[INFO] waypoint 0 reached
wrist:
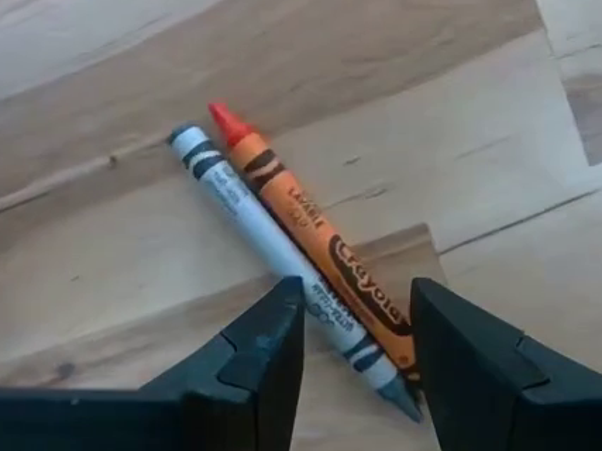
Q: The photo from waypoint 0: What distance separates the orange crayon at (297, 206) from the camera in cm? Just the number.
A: 10.9
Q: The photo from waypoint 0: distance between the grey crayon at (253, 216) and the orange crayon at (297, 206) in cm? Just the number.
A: 1.1
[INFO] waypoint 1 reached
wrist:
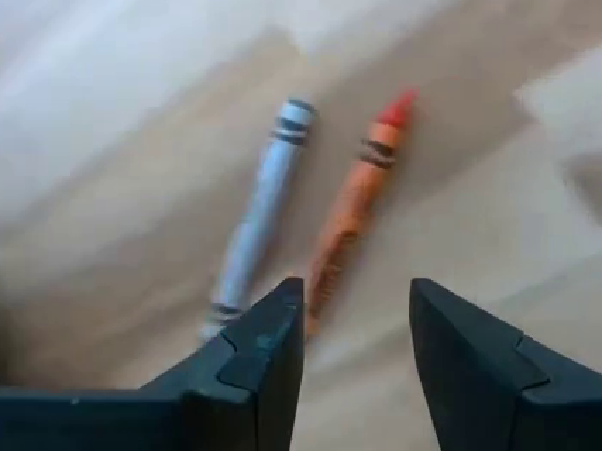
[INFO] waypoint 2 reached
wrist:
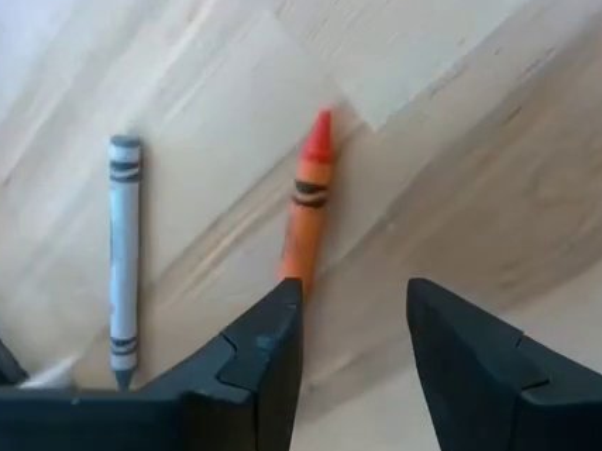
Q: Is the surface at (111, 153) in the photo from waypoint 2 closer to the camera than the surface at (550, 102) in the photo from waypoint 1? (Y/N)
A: N
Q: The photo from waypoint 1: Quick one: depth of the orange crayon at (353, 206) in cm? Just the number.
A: 13.6
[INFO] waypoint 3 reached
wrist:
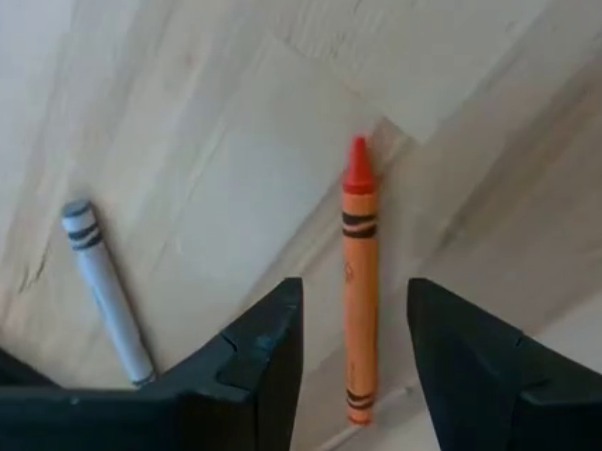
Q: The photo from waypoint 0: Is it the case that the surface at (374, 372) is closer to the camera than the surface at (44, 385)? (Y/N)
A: Y
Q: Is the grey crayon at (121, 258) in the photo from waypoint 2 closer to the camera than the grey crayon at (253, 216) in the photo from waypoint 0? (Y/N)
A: N
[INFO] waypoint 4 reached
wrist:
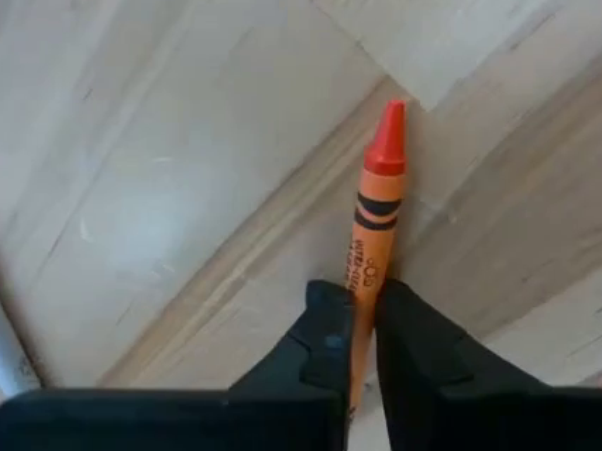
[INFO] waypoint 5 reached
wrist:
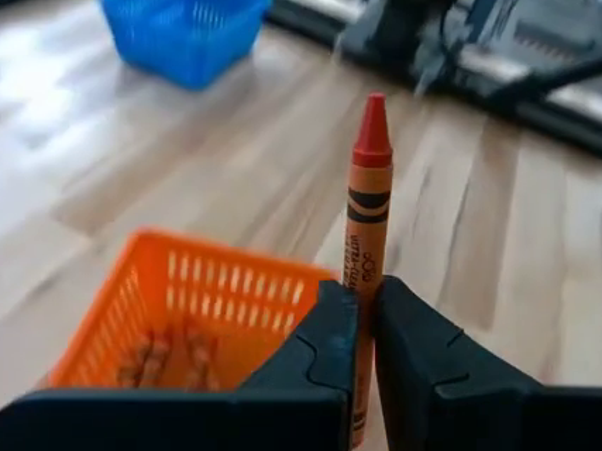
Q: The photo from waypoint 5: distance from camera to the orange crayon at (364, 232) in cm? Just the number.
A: 8.8
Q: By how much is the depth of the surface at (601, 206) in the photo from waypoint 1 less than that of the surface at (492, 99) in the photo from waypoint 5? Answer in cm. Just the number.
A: 39.5
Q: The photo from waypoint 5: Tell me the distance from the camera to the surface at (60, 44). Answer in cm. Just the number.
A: 45.5
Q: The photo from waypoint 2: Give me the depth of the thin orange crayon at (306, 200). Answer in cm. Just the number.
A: 11.9
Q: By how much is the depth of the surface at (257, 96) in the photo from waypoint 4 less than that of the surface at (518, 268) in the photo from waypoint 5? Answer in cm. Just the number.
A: 28.6
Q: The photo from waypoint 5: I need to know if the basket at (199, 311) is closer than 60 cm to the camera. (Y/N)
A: Y
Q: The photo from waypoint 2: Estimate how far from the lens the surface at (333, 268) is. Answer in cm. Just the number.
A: 12.5
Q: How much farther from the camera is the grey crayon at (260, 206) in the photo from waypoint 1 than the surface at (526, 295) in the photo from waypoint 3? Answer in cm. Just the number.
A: 3.2
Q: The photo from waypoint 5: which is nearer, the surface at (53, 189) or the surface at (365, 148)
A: surface at (365, 148)
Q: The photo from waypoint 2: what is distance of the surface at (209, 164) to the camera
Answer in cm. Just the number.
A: 13.1
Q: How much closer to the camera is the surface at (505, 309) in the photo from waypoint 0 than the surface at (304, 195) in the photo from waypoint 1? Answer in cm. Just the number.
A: 3.4
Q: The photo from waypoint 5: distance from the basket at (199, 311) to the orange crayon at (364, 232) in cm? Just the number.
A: 19.6
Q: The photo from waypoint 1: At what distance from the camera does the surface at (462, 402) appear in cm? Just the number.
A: 7.6
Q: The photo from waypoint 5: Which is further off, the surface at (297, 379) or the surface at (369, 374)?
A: surface at (369, 374)
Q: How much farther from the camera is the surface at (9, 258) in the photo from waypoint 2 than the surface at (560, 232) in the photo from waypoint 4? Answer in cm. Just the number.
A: 9.3
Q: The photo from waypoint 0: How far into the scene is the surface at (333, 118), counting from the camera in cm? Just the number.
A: 10.9
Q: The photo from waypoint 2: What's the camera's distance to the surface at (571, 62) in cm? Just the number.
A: 9.1
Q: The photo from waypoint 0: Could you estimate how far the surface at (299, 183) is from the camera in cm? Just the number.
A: 11.1
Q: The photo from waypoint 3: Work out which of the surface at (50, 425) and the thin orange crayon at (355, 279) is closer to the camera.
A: surface at (50, 425)
